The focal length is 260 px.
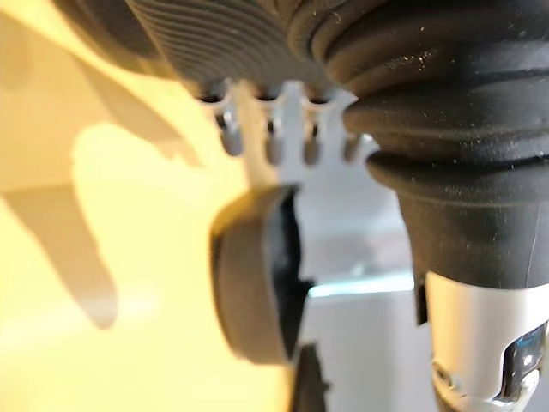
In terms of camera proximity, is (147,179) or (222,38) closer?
(222,38)

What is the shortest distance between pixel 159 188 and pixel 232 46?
0.293 ft

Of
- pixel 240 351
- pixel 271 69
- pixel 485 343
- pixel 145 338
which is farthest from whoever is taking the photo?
pixel 240 351

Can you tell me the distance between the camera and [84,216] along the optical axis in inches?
3.71

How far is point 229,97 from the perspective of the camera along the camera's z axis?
11.8cm

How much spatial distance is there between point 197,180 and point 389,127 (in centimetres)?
15.7

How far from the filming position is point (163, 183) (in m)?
0.146

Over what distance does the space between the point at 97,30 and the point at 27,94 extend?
0.161 ft

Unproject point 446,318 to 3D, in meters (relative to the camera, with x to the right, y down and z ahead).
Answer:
(0.041, 0.026, 0.065)

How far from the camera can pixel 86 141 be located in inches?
3.83

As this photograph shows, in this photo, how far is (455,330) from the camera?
6.4cm

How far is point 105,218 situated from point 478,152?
0.398 feet

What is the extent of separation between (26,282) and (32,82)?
0.196ft

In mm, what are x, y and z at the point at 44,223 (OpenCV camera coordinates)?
(-74, 3, 80)

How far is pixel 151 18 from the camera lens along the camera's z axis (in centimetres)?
6.9

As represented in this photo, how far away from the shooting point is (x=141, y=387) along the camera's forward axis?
11.5 centimetres

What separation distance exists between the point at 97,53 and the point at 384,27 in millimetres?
114

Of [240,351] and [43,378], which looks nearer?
[43,378]

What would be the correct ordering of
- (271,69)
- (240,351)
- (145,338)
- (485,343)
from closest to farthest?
(485,343), (271,69), (145,338), (240,351)

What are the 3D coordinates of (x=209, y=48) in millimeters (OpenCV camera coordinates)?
(-23, -52, 81)

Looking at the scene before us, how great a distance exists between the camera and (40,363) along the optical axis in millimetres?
75

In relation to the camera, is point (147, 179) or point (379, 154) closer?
point (379, 154)

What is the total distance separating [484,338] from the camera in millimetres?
61
